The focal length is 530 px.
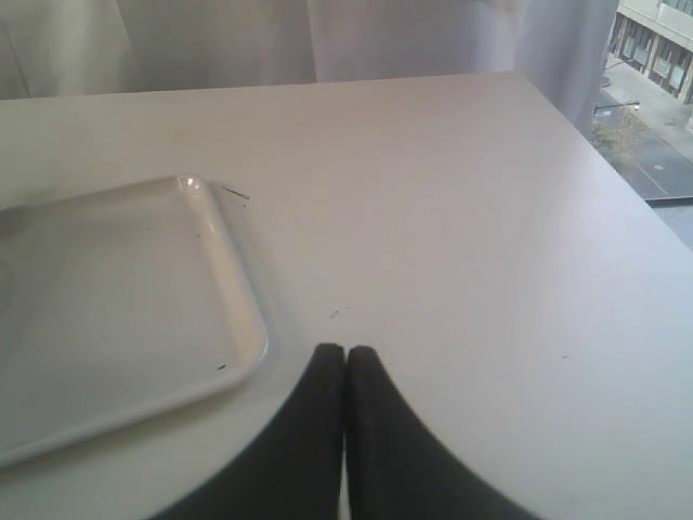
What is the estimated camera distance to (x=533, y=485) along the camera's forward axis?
260mm

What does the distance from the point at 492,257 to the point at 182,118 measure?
41.6 cm

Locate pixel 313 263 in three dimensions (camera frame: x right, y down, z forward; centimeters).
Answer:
(-2.4, 2.1, 40.5)

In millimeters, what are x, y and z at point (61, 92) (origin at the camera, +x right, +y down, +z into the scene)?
(-384, -195, 729)

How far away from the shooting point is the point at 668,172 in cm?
175.8

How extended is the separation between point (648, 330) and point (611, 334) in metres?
0.02

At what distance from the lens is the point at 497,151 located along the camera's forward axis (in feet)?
1.72

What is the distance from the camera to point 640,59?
2140 millimetres

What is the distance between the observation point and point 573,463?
10.54 inches

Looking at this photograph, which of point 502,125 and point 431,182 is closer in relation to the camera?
point 431,182

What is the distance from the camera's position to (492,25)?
2.345 feet

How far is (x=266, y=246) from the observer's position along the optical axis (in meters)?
0.43

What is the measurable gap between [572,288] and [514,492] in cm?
15.6

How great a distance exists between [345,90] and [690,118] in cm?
188.5

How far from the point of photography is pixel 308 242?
1.403 feet

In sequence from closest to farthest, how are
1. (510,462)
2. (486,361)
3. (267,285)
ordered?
1. (510,462)
2. (486,361)
3. (267,285)

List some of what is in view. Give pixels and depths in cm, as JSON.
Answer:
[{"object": "white tray", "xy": [247, 326], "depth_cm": 35.7}, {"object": "pale curtain", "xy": [326, 37], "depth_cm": 70.7}, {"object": "building", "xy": [655, 44], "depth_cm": 207.1}]

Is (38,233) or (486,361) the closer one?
(486,361)
